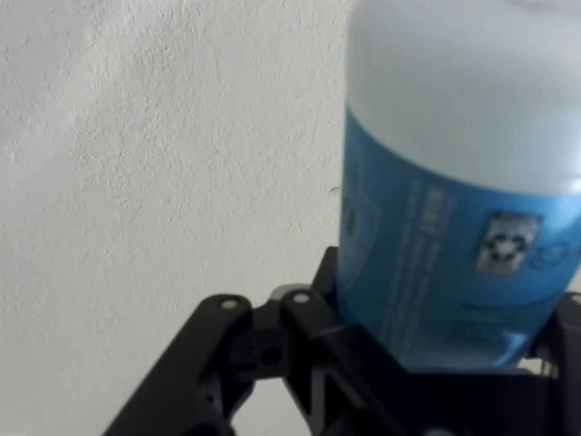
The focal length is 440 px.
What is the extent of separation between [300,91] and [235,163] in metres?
0.105

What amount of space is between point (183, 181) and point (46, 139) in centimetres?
13.0

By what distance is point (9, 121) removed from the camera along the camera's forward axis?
0.431 metres

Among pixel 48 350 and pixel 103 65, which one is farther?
pixel 48 350

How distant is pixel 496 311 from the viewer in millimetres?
99

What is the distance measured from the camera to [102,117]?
435 mm

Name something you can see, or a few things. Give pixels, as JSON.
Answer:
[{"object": "bottle", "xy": [469, 241]}]

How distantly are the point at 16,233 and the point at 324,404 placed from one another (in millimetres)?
517

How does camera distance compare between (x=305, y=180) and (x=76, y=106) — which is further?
(x=305, y=180)

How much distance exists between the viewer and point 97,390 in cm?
71.4

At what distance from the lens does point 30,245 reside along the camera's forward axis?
527mm

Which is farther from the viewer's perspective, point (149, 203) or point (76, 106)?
point (149, 203)

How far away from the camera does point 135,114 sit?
1.427 feet

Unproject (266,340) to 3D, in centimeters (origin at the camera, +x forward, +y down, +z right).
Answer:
(11.7, 3.2, -0.6)

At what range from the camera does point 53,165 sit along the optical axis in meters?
0.464

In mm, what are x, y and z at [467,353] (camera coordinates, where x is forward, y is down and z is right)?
(109, 34, 45)

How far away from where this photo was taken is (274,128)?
45.4 cm

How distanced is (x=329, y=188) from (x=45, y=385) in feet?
1.745
